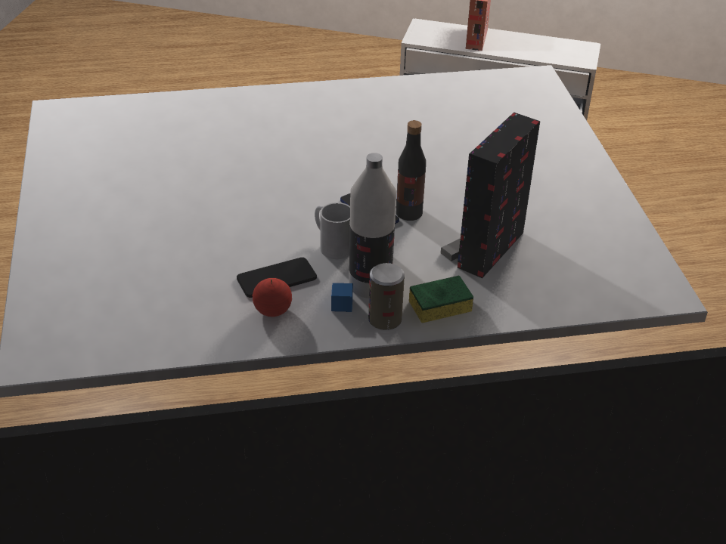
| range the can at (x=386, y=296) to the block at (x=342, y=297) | 0.11 meters |
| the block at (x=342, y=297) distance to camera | 2.04 meters |
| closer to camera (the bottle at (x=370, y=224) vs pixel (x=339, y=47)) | the bottle at (x=370, y=224) |
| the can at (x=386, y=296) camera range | 1.97 meters |
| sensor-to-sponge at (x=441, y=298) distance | 2.04 meters |
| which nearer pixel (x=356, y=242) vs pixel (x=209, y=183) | pixel (x=356, y=242) |
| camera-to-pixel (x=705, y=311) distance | 2.09 meters |
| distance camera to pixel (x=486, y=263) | 2.14 meters |
